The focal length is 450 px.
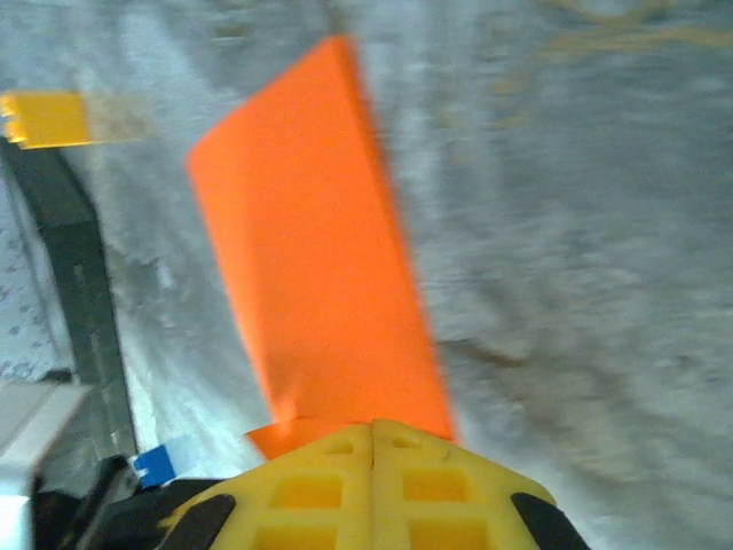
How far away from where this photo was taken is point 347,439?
0.083 meters

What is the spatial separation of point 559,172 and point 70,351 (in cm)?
47.0

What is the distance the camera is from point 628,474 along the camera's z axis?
7.6 cm

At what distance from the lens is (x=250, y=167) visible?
14.7 cm

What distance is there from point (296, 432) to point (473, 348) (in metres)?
0.097

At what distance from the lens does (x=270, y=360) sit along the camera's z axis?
0.577 feet

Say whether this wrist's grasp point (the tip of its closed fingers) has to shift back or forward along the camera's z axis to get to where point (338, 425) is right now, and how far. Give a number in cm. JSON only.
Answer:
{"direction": "forward", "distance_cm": 5.5}

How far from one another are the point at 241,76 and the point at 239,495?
12.1 cm

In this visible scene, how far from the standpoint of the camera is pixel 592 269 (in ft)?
0.236

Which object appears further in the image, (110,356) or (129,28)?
(110,356)

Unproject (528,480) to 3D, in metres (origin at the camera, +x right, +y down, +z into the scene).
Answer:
(0.024, 0.031, 0.067)

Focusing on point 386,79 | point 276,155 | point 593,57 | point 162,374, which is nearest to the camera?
point 593,57

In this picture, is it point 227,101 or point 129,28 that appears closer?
point 227,101

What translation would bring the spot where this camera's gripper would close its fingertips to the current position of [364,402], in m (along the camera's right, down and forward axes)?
(-0.002, 0.002, 0.039)

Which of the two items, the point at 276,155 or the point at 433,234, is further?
the point at 276,155

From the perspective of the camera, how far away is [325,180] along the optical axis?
118mm

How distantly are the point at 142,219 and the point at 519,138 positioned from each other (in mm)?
245

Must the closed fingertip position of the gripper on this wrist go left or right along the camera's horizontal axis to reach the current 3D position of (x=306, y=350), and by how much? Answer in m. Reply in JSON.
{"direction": "left", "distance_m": 0.022}

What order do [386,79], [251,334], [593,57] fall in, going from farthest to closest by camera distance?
[251,334] > [386,79] > [593,57]

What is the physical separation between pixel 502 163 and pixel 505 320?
0.030 meters

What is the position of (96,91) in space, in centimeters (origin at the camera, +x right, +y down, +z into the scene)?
(-16.3, -11.1, 26.6)

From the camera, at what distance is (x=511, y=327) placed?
0.284 ft

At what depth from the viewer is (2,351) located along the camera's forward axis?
24.74 inches

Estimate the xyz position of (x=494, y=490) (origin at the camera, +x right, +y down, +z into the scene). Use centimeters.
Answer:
(1.8, 3.1, 6.4)

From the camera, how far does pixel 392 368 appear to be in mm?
118

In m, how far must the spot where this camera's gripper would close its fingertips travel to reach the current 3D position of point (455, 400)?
0.023
